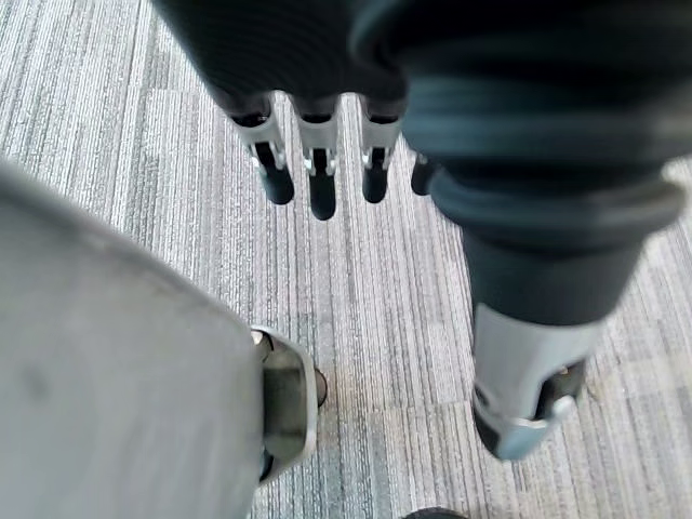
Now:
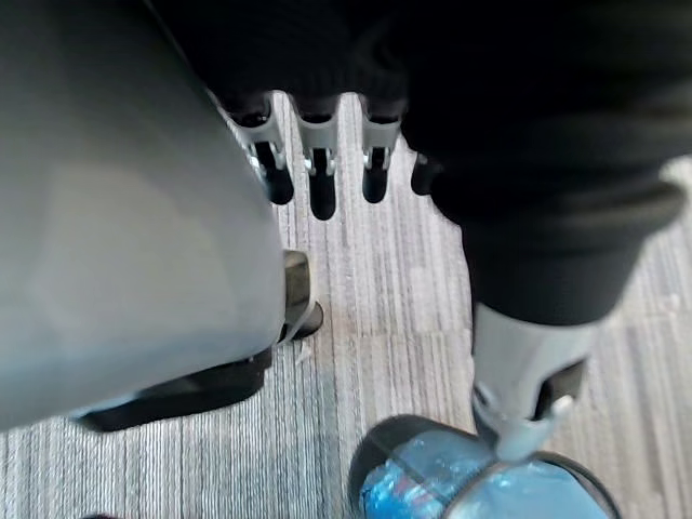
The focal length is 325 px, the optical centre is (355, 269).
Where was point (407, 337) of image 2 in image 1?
[426, 410]
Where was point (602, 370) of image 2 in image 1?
[657, 440]
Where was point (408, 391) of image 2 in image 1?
[430, 480]
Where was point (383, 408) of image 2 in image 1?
[400, 503]
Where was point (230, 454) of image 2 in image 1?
out of view
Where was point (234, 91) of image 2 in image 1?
on the gripper
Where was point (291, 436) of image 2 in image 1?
out of view
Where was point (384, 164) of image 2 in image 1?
on the gripper
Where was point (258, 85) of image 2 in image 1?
on the gripper
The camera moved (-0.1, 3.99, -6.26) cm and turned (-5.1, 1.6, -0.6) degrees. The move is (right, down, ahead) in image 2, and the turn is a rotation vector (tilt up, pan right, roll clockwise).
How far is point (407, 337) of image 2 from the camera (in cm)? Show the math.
Same point in image 1: (426, 410)
Lens distortion: small
Corrected for the turn = (426, 410) rotated by (5.1, -1.6, 0.6) degrees = (413, 377)
Shift in y = 377 - 337 = 40 px
Pixels from centre = 377 - 269 = 108 px
Depth = (focal length · move down - pixels from centre · move ahead) / shift = (325 · 3.99 - 108 · (-6.26)) / 40 = (1296.75 - (-676.08)) / 40 = 1972.83 / 40 = 49.3 cm
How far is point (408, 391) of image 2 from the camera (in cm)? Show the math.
Same point in image 1: (430, 480)
Lens distortion: small
Corrected for the turn = (430, 480) rotated by (5.1, -1.6, 0.6) degrees = (415, 441)
Shift in y = 441 - 391 = 50 px
Pixels from centre = 441 - 269 = 172 px
Depth = (focal length · move down - pixels from centre · move ahead) / shift = (325 · 3.99 - 172 · (-6.26)) / 50 = (1296.75 - (-1076.72)) / 50 = 2373.47 / 50 = 47.5 cm
